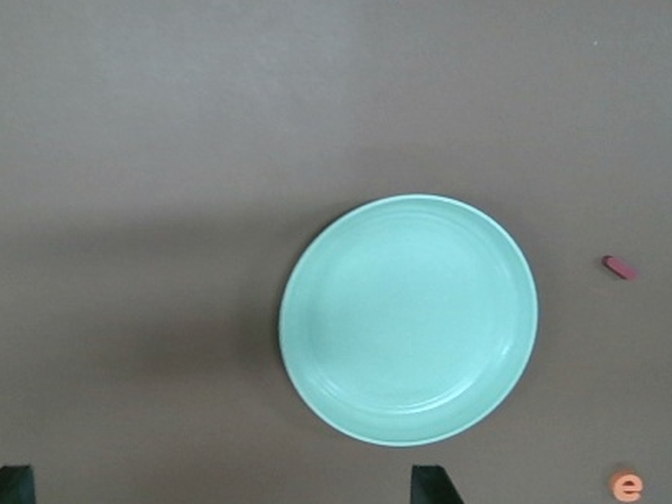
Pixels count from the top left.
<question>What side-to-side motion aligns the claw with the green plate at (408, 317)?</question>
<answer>0.122 m right.</answer>
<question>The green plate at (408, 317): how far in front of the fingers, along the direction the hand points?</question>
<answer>About 0.331 m along the axis.</answer>
